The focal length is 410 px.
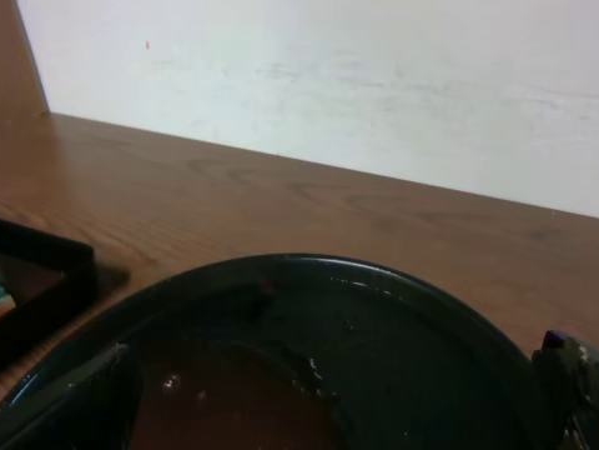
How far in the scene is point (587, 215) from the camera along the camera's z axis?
516 mm

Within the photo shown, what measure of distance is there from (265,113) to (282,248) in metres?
0.314

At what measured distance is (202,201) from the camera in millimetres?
555

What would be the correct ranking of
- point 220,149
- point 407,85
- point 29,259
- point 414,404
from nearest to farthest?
point 414,404
point 29,259
point 407,85
point 220,149

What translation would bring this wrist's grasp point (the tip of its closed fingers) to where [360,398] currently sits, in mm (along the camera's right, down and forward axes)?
(36, 87, 187)

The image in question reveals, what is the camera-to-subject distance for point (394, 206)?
21.27 inches

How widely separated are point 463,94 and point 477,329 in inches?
13.37

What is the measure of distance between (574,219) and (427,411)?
0.388 metres

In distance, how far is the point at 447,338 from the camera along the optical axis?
1.064ft

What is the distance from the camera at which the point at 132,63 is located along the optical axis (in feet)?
2.545

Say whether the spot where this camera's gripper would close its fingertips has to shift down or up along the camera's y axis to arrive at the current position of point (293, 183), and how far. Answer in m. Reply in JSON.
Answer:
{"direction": "up", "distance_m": 0.097}

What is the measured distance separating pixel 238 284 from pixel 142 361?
10.6cm

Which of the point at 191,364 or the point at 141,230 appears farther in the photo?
the point at 141,230

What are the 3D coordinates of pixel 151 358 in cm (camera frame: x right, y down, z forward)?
(-11.3, 10.2, 31.8)

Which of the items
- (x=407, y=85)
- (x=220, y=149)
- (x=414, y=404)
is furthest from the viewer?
(x=220, y=149)

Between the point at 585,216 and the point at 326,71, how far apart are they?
416 millimetres

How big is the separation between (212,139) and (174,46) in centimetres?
16.8

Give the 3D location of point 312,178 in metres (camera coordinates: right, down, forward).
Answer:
(0.021, -0.072, 0.625)

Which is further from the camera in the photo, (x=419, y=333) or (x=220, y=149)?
(x=220, y=149)

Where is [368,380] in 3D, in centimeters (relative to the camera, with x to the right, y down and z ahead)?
(5.1, 11.4, 29.4)

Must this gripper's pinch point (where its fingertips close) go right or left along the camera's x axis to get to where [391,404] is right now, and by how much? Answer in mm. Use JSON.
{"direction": "right", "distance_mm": 57}

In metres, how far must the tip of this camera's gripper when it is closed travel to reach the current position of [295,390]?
0.212

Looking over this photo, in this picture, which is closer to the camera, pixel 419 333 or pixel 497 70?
pixel 419 333

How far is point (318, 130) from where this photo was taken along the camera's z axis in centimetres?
64.9

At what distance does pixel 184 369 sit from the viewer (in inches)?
12.09

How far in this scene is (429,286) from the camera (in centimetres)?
36.2

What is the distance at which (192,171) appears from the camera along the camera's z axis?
2.123 feet
